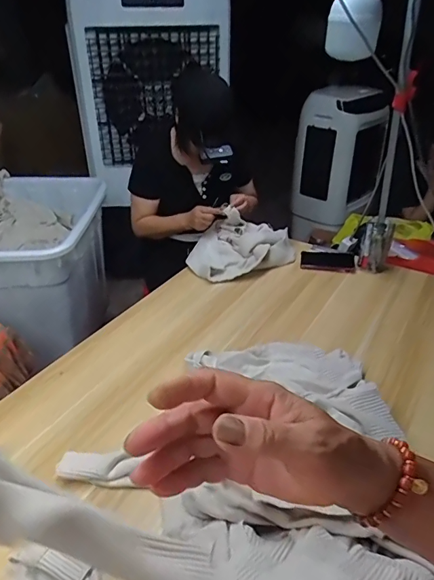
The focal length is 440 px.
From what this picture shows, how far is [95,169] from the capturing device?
2.232m

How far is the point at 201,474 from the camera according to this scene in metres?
0.292

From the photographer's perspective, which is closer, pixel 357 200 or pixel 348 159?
pixel 348 159

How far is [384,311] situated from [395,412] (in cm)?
29.3

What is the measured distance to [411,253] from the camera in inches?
58.47

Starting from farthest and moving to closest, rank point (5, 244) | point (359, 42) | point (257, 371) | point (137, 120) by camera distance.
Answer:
point (137, 120), point (5, 244), point (359, 42), point (257, 371)

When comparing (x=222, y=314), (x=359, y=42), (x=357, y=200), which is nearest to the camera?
(x=359, y=42)

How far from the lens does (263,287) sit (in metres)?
1.330

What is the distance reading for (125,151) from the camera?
7.282ft

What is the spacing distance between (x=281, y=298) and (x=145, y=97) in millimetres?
1339

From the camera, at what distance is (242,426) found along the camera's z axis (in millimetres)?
244

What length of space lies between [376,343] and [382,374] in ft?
0.303

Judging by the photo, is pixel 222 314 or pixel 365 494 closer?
pixel 365 494

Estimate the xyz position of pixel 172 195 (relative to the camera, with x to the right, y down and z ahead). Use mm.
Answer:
(-152, -323, 1502)

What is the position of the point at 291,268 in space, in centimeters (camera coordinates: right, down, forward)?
(23.1, -6.6, 136.8)

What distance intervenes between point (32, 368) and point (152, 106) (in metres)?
1.400

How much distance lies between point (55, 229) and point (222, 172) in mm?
801

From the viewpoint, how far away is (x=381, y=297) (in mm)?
1296

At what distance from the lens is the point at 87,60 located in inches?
75.19

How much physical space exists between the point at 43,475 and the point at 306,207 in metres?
2.096

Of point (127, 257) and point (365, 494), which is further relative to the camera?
point (127, 257)

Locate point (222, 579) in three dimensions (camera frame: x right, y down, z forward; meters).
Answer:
(0.007, 0.364, 0.549)

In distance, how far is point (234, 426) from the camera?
0.242m
